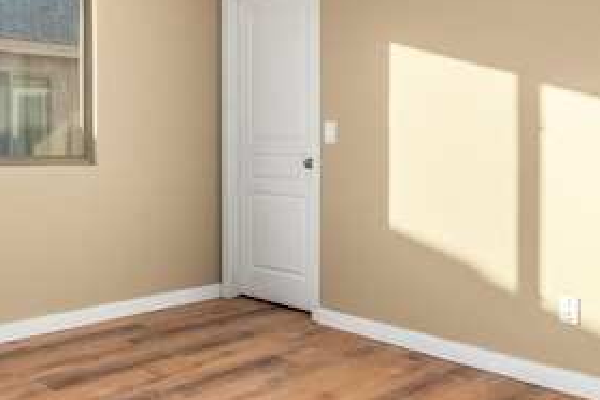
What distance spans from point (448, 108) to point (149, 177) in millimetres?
1861

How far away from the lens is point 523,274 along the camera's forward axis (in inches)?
124

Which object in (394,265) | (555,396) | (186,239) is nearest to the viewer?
(555,396)

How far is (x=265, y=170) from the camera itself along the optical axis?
4.34 m

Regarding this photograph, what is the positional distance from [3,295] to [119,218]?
2.76 feet

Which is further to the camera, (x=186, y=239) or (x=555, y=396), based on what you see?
(x=186, y=239)

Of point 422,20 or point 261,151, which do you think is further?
point 261,151

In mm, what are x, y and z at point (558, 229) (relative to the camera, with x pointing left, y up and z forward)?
(-1095, -110, 3039)

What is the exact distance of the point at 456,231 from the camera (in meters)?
3.36

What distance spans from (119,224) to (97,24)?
123 centimetres

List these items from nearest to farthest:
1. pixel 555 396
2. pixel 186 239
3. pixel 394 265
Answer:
pixel 555 396 < pixel 394 265 < pixel 186 239

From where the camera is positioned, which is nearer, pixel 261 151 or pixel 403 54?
pixel 403 54

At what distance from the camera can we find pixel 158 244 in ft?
13.5

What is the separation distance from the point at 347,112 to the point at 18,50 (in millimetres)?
1918

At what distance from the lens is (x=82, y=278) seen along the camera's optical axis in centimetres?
369

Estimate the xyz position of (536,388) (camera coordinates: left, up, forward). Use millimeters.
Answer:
(-997, -803, 3093)

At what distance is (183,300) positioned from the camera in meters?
4.29

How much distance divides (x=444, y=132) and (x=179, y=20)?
6.20 ft

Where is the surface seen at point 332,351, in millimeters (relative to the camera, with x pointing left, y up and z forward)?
(-138, -766, 3460)

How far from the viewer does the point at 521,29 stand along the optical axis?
10.0 feet

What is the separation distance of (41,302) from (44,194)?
601mm

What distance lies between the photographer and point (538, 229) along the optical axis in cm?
309

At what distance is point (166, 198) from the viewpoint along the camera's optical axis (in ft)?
13.6
